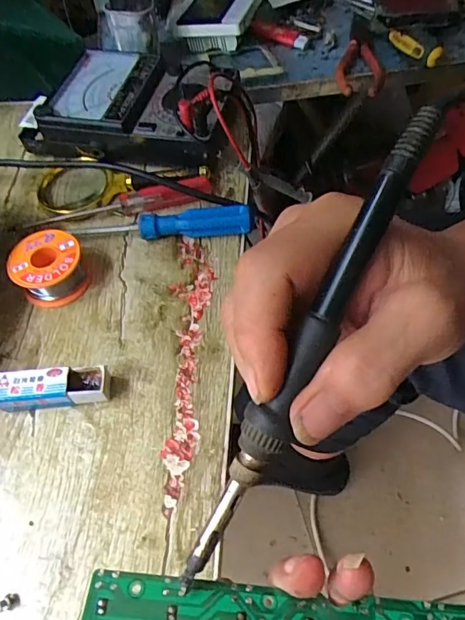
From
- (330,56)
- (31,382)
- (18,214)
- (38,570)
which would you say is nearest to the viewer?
(38,570)

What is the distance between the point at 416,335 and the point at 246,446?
75 millimetres

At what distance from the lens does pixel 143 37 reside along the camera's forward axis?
1.697ft

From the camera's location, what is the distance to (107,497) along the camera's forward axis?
0.949ft

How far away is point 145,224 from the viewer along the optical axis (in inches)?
15.19

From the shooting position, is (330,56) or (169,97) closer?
(169,97)

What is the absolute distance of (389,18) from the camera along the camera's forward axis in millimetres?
511

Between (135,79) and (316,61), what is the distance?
227mm

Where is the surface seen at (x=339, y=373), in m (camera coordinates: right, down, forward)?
(0.038, 0.023, 0.169)

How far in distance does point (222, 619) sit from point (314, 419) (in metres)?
0.096

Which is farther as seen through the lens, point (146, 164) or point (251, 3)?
point (251, 3)

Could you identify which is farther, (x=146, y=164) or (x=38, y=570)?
(x=146, y=164)

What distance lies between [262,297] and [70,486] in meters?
0.202

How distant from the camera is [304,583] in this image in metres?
0.193

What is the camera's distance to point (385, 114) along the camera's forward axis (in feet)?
2.567

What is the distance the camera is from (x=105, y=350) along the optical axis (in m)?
0.345

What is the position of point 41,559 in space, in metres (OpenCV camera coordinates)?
(-0.109, 0.143, 0.274)

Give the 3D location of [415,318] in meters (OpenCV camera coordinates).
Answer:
(0.065, 0.003, 0.171)

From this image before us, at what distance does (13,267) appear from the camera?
1.168 ft

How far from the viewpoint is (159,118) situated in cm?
42.8

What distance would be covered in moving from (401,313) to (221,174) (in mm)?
299

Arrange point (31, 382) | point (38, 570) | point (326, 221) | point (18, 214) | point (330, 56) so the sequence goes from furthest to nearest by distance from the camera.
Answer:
point (330, 56), point (18, 214), point (31, 382), point (38, 570), point (326, 221)

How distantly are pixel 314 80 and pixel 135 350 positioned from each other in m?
0.373
